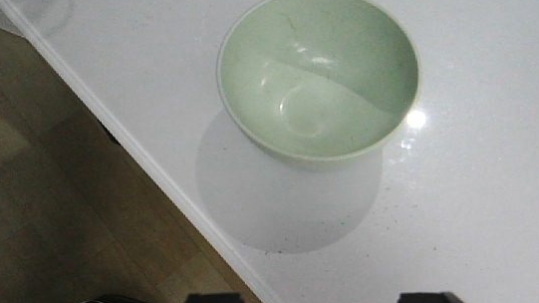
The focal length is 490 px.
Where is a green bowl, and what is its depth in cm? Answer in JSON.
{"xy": [318, 70], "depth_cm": 37.1}
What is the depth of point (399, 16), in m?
0.416
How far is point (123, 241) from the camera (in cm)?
114.0
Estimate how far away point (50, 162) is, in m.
1.206
